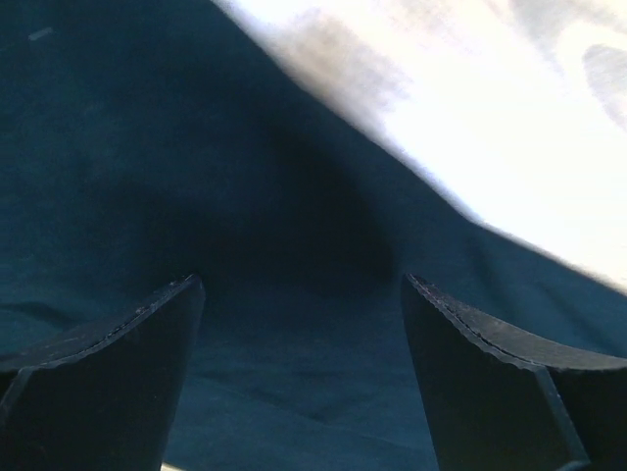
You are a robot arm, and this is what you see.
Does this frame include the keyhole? nope
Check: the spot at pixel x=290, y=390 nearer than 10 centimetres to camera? nope
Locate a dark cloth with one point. x=147, y=147
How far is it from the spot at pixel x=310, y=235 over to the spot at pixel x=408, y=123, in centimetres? roughly 5.5 centimetres
